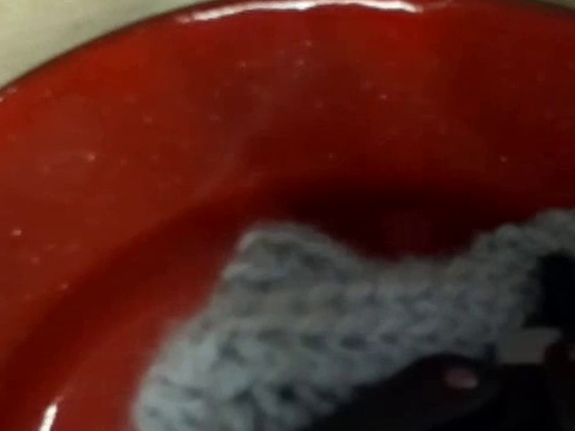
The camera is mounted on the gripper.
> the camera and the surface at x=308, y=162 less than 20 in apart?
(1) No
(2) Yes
2
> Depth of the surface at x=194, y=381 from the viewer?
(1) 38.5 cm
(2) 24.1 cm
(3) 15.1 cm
3
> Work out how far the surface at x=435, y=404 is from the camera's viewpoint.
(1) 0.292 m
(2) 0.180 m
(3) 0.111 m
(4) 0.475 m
3
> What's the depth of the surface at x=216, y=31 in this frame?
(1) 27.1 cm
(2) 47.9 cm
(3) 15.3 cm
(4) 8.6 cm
3
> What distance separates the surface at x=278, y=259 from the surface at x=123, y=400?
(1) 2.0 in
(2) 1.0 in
1
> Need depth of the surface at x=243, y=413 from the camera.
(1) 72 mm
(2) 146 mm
2
